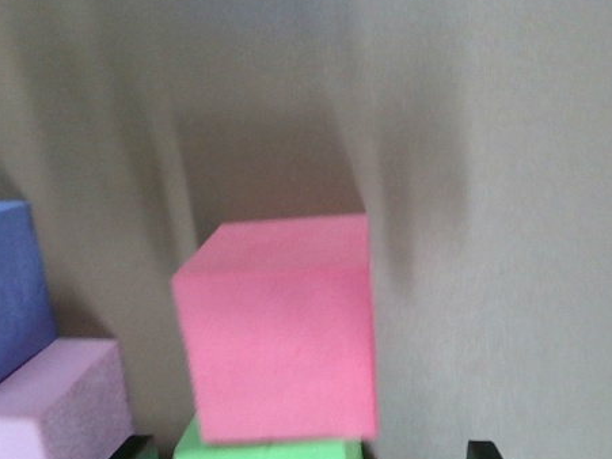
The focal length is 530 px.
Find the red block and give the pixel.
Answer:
(277, 327)

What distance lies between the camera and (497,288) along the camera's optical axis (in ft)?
0.680

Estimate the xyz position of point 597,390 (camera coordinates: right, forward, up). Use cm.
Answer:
(12.6, 21.3, -6.9)

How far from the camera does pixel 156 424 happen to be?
9.61 inches

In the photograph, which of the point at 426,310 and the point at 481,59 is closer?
the point at 481,59

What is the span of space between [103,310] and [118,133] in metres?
0.076

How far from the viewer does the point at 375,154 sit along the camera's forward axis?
0.200 m

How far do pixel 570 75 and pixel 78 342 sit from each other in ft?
0.742

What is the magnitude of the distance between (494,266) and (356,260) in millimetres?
79

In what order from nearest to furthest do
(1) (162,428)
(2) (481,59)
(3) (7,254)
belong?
(2) (481,59) < (3) (7,254) < (1) (162,428)

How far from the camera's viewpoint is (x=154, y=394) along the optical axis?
24.0 centimetres

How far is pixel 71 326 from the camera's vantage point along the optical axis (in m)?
0.236

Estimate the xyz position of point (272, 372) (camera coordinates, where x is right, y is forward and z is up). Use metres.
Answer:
(-0.010, 0.160, -0.044)

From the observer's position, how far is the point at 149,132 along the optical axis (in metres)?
0.208

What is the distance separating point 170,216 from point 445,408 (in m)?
0.143

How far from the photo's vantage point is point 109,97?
0.679 feet

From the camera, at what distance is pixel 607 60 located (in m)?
0.182
